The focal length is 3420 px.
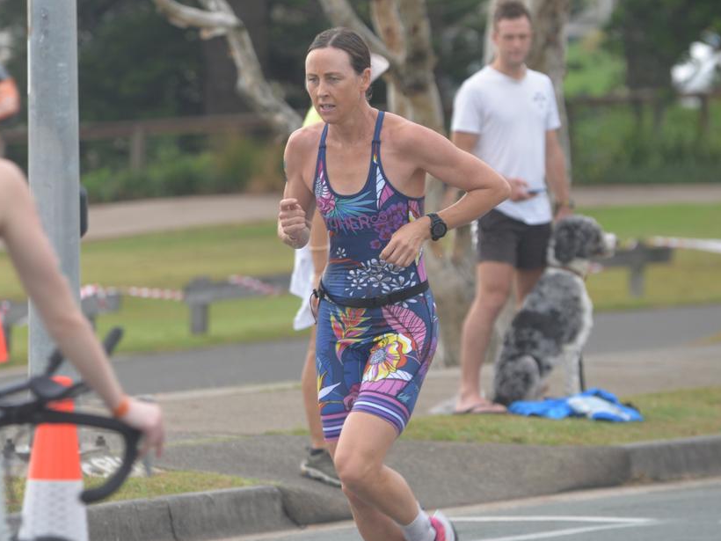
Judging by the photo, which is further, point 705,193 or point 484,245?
point 705,193

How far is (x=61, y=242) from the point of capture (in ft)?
52.8

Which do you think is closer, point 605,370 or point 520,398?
point 520,398

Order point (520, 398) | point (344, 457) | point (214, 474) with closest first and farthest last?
1. point (344, 457)
2. point (214, 474)
3. point (520, 398)

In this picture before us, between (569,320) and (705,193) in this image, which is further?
(705,193)

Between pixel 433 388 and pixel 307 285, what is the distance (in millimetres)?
6986

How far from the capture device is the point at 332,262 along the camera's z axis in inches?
474

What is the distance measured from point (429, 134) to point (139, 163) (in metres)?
53.6

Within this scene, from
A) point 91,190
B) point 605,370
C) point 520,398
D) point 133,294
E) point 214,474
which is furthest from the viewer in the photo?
point 91,190

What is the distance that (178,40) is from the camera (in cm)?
7296

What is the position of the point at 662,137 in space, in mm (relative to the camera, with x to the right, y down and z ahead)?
(6071, -2669, 68776)

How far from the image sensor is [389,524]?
11681 mm

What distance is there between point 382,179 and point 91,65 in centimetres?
6042

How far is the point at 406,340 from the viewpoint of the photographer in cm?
1168

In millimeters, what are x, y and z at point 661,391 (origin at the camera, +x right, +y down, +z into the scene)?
(2114, 846, 24014)

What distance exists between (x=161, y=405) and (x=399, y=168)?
11049 millimetres

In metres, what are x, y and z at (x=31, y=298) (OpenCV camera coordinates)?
(-0.77, 0.07, 7.99)

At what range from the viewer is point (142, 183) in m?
64.3

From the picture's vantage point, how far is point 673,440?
19.9m

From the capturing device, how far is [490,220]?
64.5ft

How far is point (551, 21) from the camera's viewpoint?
27.4 m

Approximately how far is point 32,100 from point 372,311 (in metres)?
4.70

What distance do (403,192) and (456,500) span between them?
619 cm
